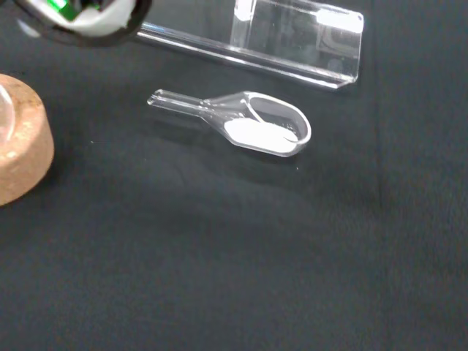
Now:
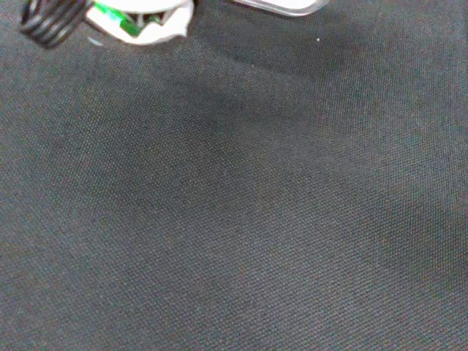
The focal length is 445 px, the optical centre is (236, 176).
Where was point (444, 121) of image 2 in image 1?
[365, 209]
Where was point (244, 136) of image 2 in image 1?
[261, 222]
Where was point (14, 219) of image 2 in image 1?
[157, 268]
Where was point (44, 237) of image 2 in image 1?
[172, 276]
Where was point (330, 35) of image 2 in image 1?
[302, 164]
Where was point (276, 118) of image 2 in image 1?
[276, 212]
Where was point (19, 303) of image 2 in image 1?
[166, 306]
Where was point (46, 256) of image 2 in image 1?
[174, 285]
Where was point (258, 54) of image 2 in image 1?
[264, 177]
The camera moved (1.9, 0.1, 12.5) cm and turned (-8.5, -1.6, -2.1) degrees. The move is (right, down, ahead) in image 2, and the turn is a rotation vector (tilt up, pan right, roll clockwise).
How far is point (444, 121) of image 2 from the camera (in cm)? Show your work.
Same point in image 1: (365, 209)
Lens distortion: small
Corrected for the turn = (365, 209) rotated by (8.5, 1.6, 2.1) degrees = (378, 148)
Parallax in x = 378 - 444 = -66 px
Pixels from centre = 378 - 236 = 142 px
Depth = (focal length * move right - pixels from centre * move ahead) / parallax = (445 * 1.9 - 142 * 12.5) / (-66) = (845.5 - 1775) / (-66) = -929.5 / (-66) = 14.1 cm
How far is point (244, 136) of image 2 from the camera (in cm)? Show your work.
Same point in image 1: (261, 222)
Lens distortion: small
Corrected for the turn = (261, 222) rotated by (8.5, 1.6, 2.1) degrees = (273, 157)
Parallax in x = 273 - 244 = 29 px
Pixels from centre = 273 - 236 = 37 px
Depth = (focal length * move right - pixels from centre * move ahead) / parallax = (445 * 1.9 - 37 * 12.5) / 29 = (845.5 - 462.5) / 29 = 383 / 29 = 13.2 cm
